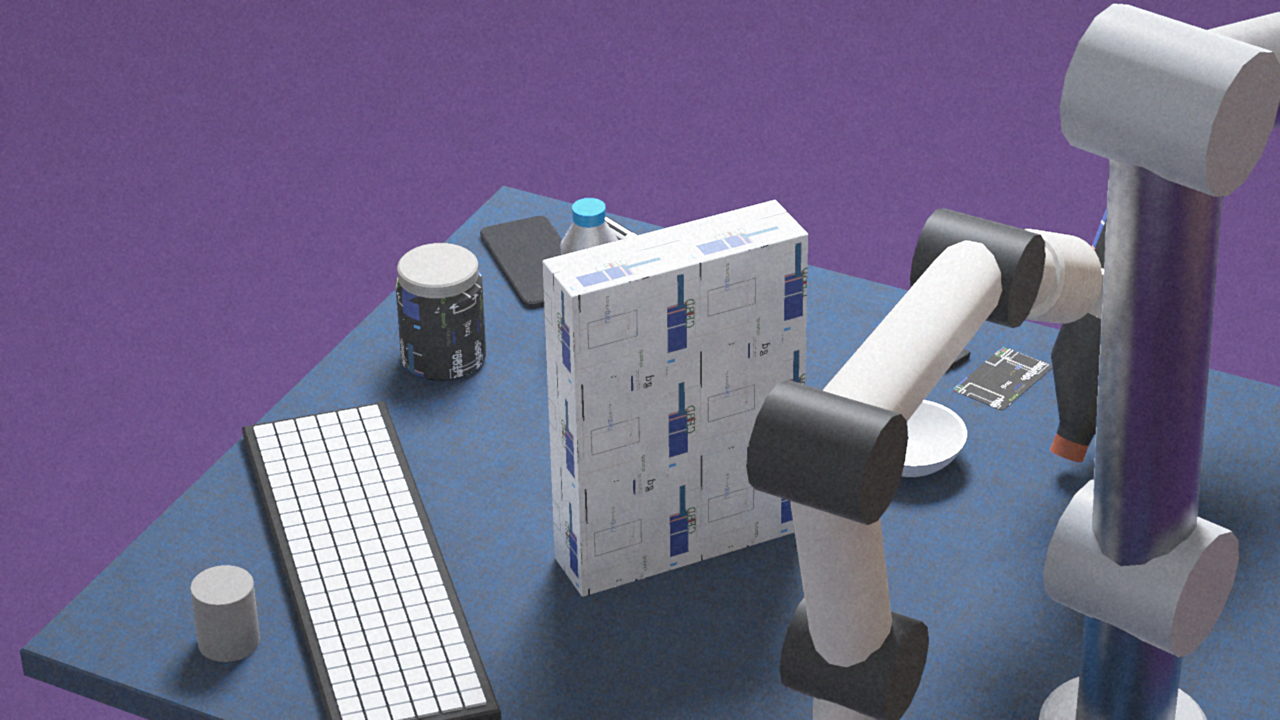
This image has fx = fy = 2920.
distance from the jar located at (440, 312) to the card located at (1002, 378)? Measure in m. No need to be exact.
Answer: It comes to 0.5 m.
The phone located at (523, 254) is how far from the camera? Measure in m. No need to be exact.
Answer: About 2.8 m from the camera.
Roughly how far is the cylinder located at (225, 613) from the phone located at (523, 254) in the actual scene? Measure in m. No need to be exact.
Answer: It's about 0.6 m.
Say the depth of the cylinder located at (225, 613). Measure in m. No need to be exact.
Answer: Roughly 2.3 m.
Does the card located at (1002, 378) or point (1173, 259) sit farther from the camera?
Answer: The card located at (1002, 378) is further away.
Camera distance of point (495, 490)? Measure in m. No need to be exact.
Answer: I'd say 2.5 m.
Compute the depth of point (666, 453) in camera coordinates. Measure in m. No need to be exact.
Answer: Roughly 2.4 m.
